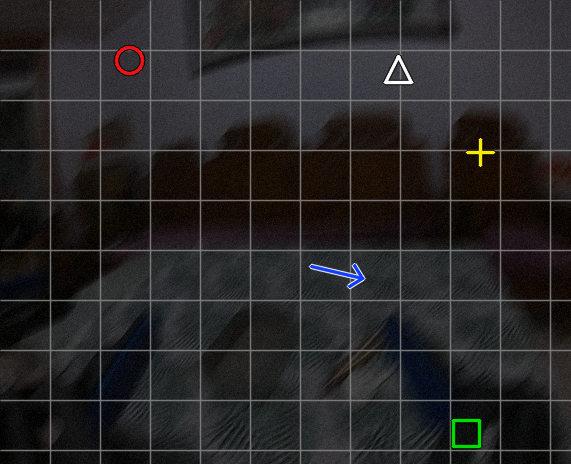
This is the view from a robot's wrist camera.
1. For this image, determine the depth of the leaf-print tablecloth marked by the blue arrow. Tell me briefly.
Somewhere near 0.736 metres.
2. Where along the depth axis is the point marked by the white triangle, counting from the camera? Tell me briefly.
The point marked by the white triangle sits about 1.346 metres away.
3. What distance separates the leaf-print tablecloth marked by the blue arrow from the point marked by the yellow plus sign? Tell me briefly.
Just about 1.221 metres.
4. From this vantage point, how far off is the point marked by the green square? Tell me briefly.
Close to 0.045 metres.
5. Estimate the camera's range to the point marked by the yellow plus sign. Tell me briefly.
Approximately 1.267 metres.
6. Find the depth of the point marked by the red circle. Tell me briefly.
About 1.865 metres from the camera.
